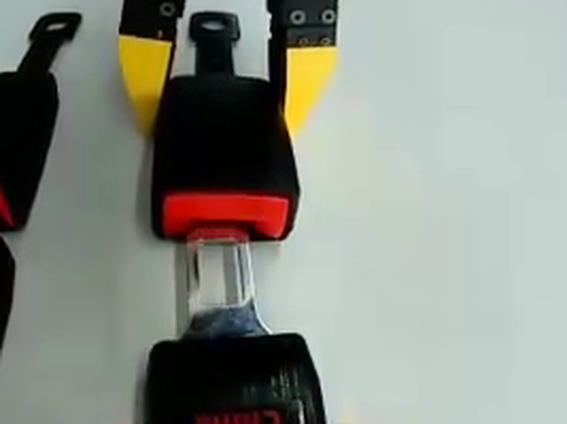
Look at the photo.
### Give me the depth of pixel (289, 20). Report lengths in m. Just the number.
0.162

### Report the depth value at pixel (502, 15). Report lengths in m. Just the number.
0.351

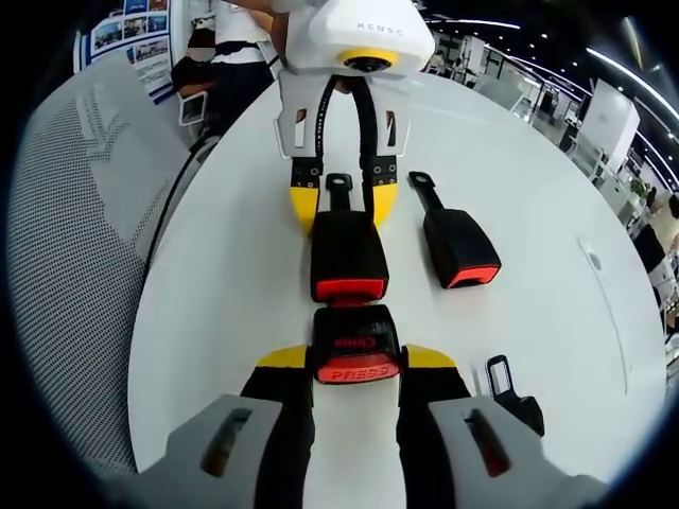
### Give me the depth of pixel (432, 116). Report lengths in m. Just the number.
0.427

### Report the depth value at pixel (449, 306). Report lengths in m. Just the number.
0.158

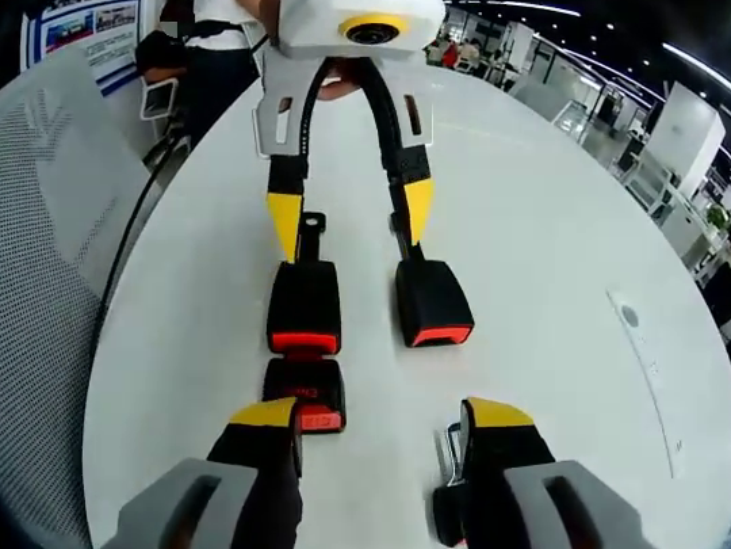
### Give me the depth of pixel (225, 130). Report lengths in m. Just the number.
0.411

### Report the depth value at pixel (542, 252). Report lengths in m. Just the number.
0.317

